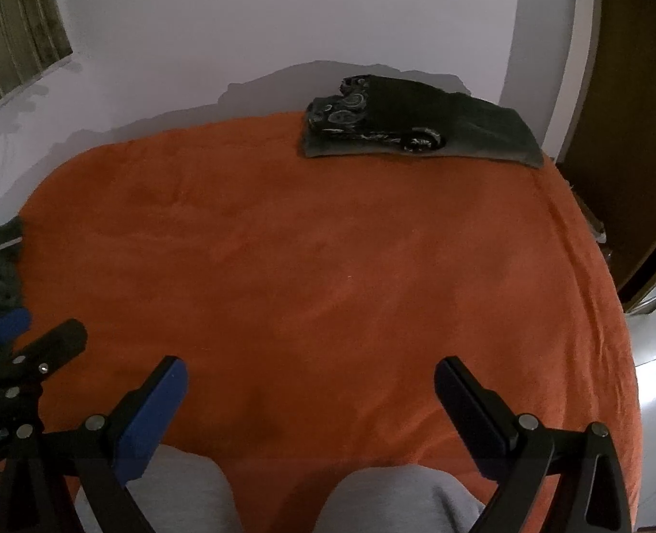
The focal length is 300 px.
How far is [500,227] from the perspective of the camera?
432 mm

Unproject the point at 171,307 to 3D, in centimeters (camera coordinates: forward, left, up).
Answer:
(39.3, 23.2, -6.0)

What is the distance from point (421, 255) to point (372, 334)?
14.2cm

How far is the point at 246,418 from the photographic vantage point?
30.1 centimetres

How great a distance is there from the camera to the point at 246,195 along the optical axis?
520mm

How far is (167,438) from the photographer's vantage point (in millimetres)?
281

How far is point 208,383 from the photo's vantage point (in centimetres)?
32.6

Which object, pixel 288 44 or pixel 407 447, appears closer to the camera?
pixel 407 447

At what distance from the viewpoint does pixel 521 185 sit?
0.49 m

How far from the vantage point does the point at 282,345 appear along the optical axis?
35.3 cm

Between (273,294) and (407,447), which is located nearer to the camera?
(407,447)

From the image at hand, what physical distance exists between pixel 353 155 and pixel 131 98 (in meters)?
0.89

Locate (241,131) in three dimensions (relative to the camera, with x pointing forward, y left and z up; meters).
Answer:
(0.674, 0.216, 0.344)

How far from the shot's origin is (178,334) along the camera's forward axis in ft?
1.20

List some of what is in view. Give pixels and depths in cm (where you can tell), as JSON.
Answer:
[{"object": "window", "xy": [0, 54]}, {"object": "orange bed", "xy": [312, 260], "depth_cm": 42.4}]

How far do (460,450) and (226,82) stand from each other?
106.7 centimetres

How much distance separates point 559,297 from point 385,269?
28.3 cm

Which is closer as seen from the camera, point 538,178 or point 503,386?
point 503,386
